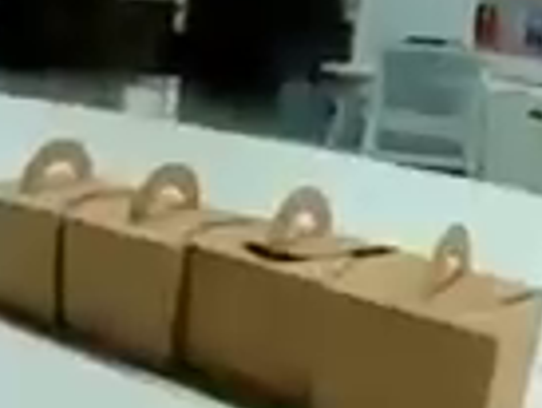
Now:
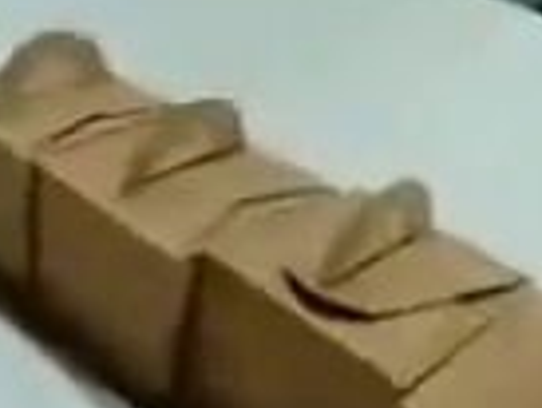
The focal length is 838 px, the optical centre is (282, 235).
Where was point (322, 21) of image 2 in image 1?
[225, 180]
